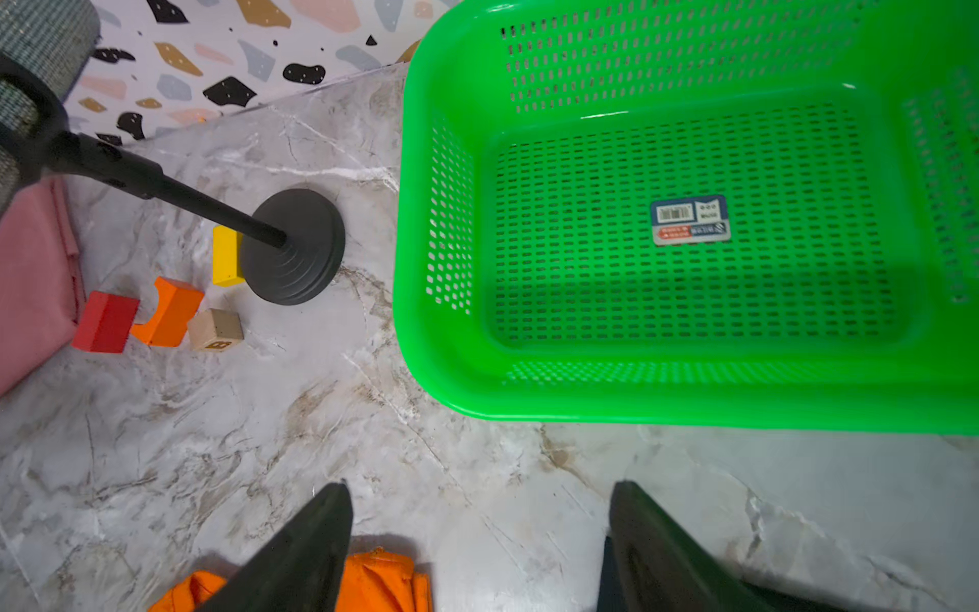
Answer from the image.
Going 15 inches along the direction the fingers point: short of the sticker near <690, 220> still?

nope

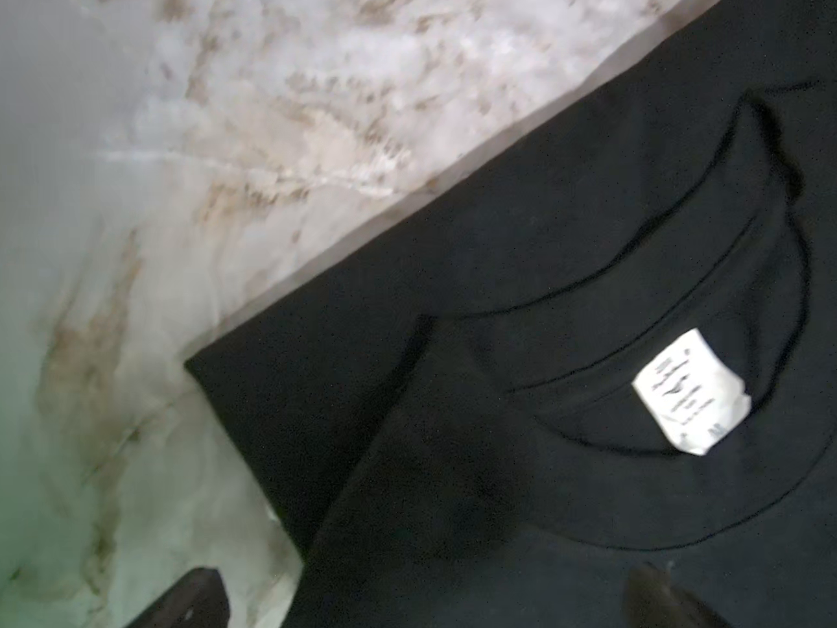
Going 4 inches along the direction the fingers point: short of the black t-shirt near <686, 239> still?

nope

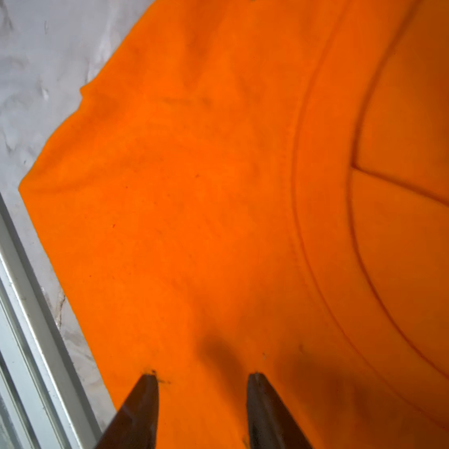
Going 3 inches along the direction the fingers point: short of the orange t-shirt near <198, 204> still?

nope

